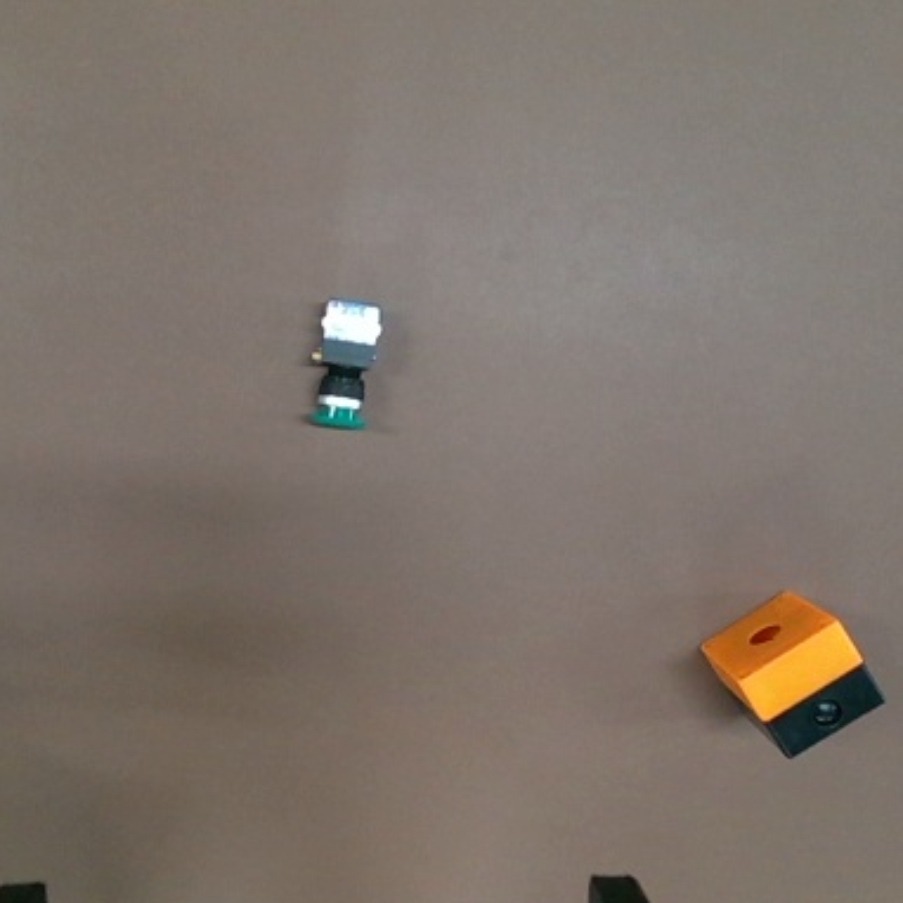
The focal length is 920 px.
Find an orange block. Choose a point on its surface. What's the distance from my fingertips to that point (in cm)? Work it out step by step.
Where the fingertips would meet: pixel (321, 894), depth ≈ 16.4 cm
Orange block: pixel (788, 651), depth ≈ 56.2 cm
Ahead = object depth - fingertip depth = 56.2 - 16.4 = 39.8 cm
Right of the fingertips ≈ 26.2 cm
Down from the fingertips ≈ -0.4 cm
Distance = sqrt(ahead^2 + right^2 + down^2) = sqrt(39.8^2 + 26.2^2 + (-0.4)^2) = 47.7 cm
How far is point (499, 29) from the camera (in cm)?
54.8
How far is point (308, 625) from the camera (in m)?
0.637
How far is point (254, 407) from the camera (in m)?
0.603
